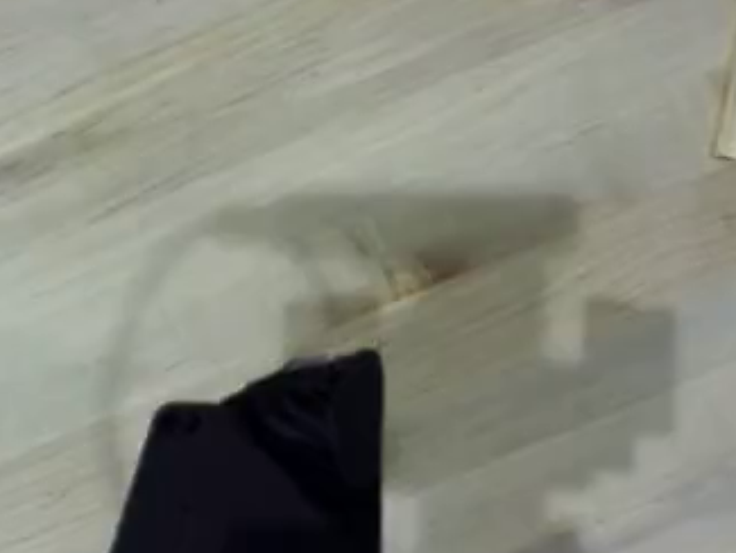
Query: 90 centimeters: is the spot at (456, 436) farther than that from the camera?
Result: no
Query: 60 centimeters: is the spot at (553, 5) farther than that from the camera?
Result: no
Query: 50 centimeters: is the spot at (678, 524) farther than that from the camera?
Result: no
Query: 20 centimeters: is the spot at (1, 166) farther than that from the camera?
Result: yes
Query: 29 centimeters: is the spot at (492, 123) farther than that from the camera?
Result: yes
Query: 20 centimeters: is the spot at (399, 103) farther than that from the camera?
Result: yes
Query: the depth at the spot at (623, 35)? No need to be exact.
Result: 40 centimeters
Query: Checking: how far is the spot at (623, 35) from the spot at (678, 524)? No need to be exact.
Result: 24 centimeters
